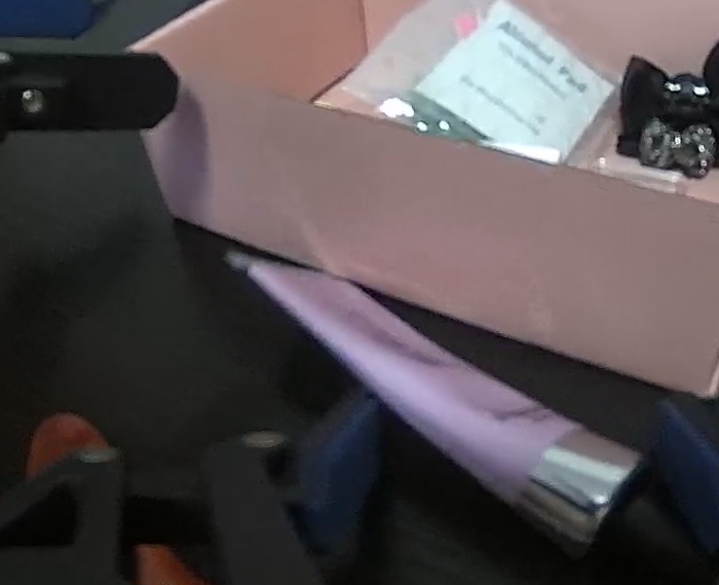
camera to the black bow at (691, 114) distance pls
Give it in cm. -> approximately 21.2 cm
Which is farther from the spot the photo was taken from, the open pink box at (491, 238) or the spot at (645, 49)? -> the spot at (645, 49)
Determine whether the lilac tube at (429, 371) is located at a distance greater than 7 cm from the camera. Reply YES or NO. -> YES
